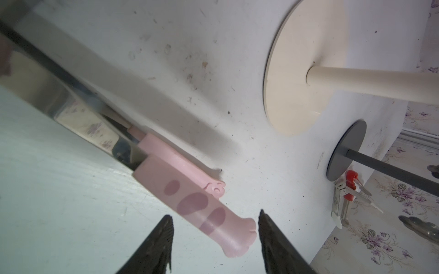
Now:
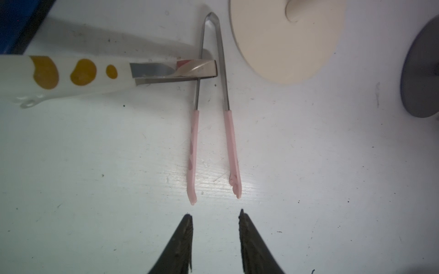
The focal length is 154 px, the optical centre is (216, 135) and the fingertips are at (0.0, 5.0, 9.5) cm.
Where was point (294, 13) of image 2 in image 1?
[311, 79]
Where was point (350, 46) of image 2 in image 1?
[323, 120]
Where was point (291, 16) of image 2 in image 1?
[309, 80]
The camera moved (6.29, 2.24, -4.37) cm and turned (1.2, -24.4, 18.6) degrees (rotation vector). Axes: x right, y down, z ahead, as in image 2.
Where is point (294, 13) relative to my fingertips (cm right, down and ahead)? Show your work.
Same point in image 1: (311, 79)
Lens distortion: small
Corrected for the turn = (311, 79) rotated by (-1.2, 24.4, -18.6) degrees = (400, 5)
Parallax in x = 400 - 294 = 106 px
Pixels from centre = 400 - 216 = 184 px
Depth = (focal length · move right - pixels from centre · move ahead) / parallax = (154 · 6.29 - 184 · (-4.37)) / 106 = (968.66 - (-804.08)) / 106 = 1772.74 / 106 = 16.7 cm
Right of the camera ≈ 8.4 cm
Down from the camera ≈ -12.4 cm
From the fingertips = (right, down, depth) - fingertips = (8.4, -12.4, 16.7) - (0.0, 5.0, 9.5) = (8.4, -17.4, 7.2) cm
Between the fingers? no
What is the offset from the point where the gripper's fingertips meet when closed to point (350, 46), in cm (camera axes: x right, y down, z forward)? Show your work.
Same point in image 1: (323, 120)
Lens distortion: small
Corrected for the turn = (323, 120) rotated by (-1.2, 24.4, -18.6) degrees = (451, 49)
Parallax in x = 451 - 350 = 101 px
Pixels from centre = 451 - 216 = 235 px
Depth = (focal length · move right - pixels from centre · move ahead) / parallax = (154 · 6.29 - 235 · (-4.37)) / 101 = (968.66 - (-1026.95)) / 101 = 1995.61 / 101 = 19.8 cm
Right of the camera ≈ 17.2 cm
Down from the camera ≈ -10.7 cm
From the fingertips = (right, down, depth) - fingertips = (17.2, -10.7, 19.8) - (0.0, 5.0, 9.5) = (17.2, -15.7, 10.3) cm
Between the fingers? no
